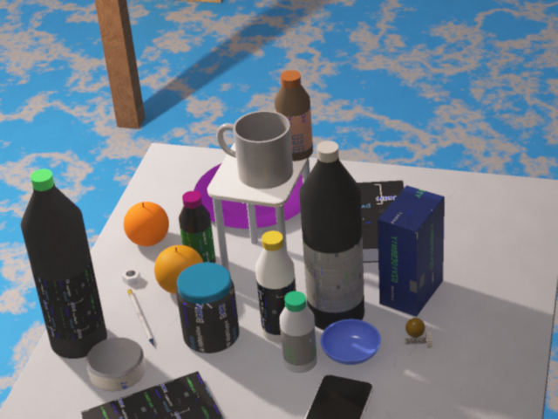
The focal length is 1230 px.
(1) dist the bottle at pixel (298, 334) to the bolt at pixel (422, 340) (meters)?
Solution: 0.20
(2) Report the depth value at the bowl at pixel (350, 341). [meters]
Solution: 1.84
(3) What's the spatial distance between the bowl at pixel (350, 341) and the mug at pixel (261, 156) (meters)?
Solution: 0.31
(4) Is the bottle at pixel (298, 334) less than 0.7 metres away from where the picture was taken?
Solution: No.
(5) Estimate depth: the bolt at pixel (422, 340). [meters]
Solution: 1.82
